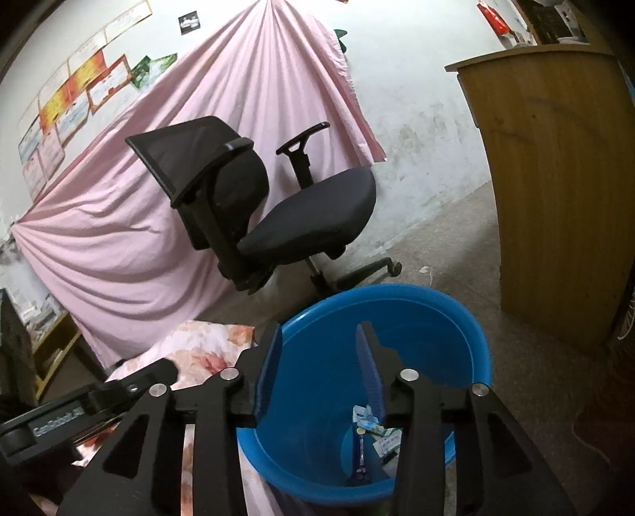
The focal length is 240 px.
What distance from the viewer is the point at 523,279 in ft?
1.528

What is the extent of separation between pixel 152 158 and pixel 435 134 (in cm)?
135.2

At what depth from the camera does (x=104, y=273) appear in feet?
2.701

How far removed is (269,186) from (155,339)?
910 millimetres

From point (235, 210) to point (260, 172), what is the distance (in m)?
0.216

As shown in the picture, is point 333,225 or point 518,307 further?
point 518,307

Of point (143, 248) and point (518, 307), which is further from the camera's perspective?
point (143, 248)

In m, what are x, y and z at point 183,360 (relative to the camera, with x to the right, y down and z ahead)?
(-0.169, 0.124, 0.265)

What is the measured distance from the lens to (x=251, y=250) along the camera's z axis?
0.513 meters

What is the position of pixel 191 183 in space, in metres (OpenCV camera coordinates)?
(-0.233, -0.152, 0.401)

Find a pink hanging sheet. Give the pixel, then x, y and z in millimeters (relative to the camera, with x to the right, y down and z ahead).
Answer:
[119,223], at (-852, -179, 799)

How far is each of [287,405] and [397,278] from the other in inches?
34.09

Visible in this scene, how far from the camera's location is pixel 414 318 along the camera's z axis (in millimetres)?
277

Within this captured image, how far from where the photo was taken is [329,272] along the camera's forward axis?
3.746 ft

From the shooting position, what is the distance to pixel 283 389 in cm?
28.7

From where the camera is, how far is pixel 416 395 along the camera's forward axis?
0.063 m

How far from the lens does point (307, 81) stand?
2.755 feet

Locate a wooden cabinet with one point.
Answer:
[556, 190]

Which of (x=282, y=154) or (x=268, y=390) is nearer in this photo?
(x=268, y=390)
